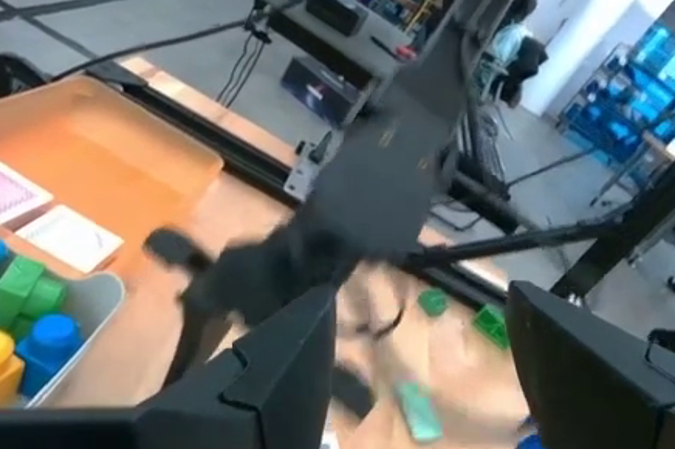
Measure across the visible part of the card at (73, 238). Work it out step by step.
Real size ~ 6.8 cm
Edges: (38, 218), (108, 259)
Size in pixels = sqrt((108 - 38)**2 + (259 - 218)**2) = 81 px
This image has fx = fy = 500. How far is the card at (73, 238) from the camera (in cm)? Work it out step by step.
Depth = focal length * real size / size in pixels = 500 * 6.8 / 81 = 42.0 cm
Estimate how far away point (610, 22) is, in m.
4.973
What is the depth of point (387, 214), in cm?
26.0
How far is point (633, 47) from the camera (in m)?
4.957
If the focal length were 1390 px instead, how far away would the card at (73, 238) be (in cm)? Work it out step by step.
Depth = focal length * real size / size in pixels = 1390 * 6.8 / 81 = 116.7 cm
